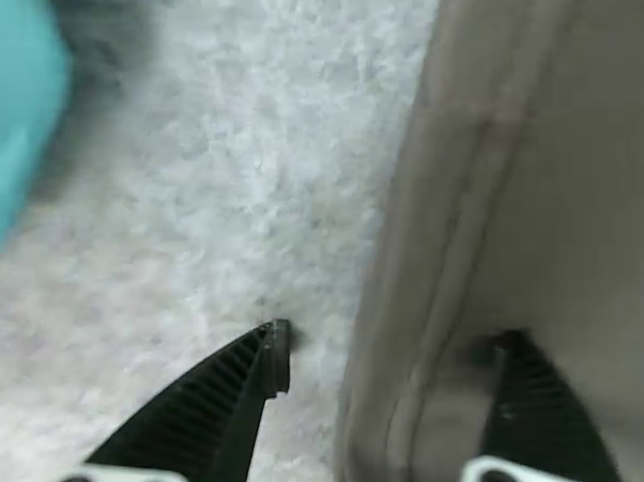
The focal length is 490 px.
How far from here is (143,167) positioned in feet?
0.312

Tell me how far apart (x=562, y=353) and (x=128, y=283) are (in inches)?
4.02

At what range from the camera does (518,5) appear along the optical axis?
80mm

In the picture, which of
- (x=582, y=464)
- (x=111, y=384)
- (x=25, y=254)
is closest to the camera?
(x=582, y=464)

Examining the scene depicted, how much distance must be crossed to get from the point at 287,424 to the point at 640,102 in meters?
0.110

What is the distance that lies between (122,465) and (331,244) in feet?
0.182

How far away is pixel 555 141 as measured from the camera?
3.58 inches

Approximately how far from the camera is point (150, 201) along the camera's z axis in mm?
99

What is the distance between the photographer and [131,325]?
0.116 m

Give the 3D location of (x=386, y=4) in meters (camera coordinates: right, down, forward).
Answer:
(0.011, -0.039, 0.080)

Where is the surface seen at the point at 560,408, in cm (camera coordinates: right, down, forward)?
(4.3, 3.0, 9.0)

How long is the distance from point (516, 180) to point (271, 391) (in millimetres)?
70

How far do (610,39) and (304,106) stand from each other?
52 mm

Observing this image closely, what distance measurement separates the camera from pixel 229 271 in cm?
10.8

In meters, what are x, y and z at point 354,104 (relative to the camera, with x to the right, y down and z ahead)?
(0.006, -0.025, 0.088)

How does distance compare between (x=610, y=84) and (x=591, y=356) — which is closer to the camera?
(x=610, y=84)

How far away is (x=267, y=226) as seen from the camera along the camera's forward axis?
0.333ft

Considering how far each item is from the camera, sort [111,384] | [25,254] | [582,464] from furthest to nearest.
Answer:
[111,384] → [25,254] → [582,464]

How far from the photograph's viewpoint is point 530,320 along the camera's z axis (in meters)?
0.113

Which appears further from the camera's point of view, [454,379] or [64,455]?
[64,455]

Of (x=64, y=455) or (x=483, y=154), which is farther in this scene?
(x=64, y=455)

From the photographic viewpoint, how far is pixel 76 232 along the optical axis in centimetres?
10.3

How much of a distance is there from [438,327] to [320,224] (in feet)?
0.124
